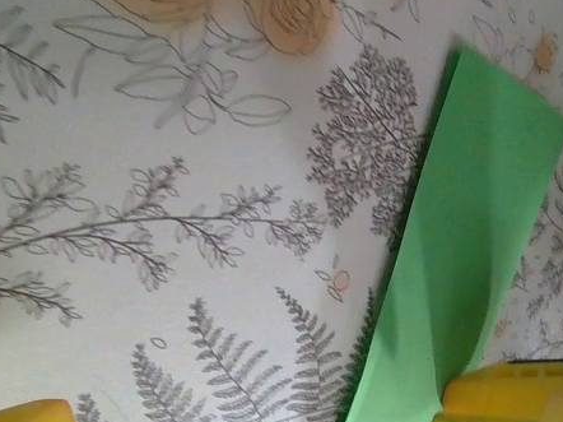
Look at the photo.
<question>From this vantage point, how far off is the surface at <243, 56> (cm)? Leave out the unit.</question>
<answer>13.5</answer>
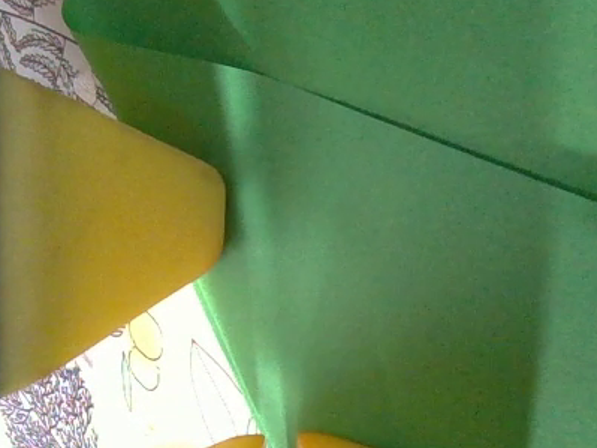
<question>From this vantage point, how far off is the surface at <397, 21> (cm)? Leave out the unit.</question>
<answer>6.9</answer>
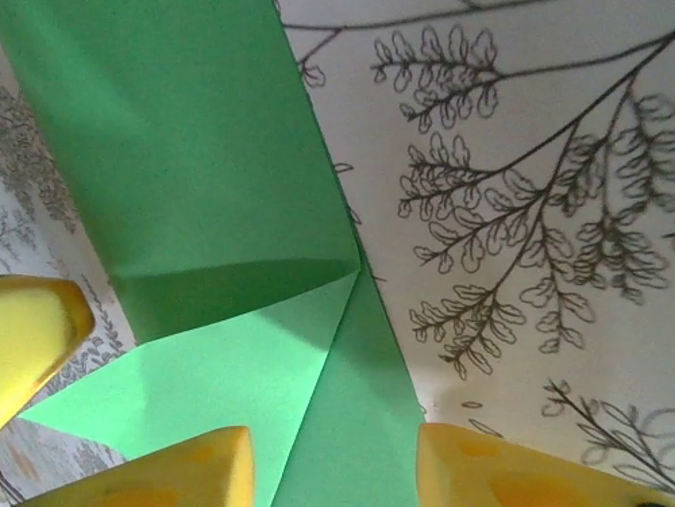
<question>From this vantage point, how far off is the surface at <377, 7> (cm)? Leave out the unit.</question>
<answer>7.1</answer>
